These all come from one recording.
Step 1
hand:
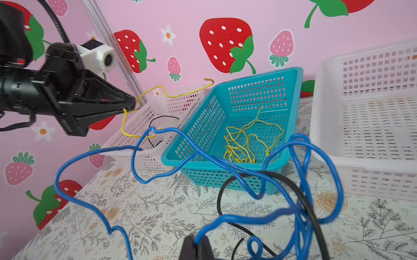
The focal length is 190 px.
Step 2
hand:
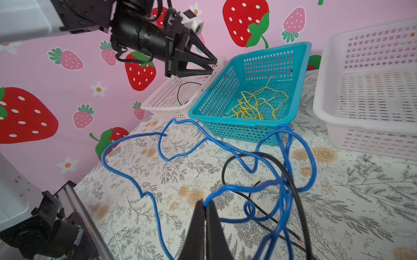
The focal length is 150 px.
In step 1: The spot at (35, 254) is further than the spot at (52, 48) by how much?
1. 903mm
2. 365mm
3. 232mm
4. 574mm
3. 232mm
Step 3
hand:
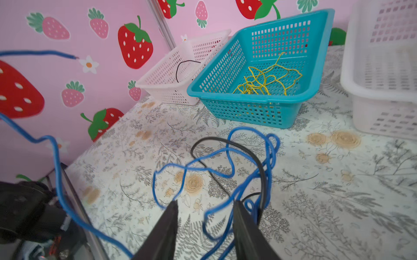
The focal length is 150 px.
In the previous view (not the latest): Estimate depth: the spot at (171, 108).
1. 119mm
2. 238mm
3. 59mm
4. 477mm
4. 477mm
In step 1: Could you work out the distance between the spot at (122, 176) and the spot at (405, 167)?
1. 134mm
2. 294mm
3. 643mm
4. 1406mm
3. 643mm
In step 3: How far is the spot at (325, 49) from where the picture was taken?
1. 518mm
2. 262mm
2. 262mm
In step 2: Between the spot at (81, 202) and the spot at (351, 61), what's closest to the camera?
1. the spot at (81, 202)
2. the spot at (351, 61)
2. the spot at (351, 61)
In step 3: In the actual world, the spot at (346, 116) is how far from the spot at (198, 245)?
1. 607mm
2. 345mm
2. 345mm
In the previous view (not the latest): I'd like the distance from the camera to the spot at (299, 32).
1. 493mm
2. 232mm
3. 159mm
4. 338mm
1. 493mm
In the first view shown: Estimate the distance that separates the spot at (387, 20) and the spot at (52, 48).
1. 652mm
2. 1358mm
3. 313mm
1. 652mm
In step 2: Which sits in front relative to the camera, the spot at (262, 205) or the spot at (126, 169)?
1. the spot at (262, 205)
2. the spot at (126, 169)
1. the spot at (262, 205)
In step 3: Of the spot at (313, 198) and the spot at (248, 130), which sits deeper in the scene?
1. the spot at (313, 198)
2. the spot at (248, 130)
2. the spot at (248, 130)
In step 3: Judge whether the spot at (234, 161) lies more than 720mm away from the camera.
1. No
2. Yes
1. No
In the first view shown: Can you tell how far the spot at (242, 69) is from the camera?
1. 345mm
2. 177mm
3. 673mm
3. 673mm
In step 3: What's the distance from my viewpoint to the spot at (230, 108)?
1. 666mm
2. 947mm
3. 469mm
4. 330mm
4. 330mm
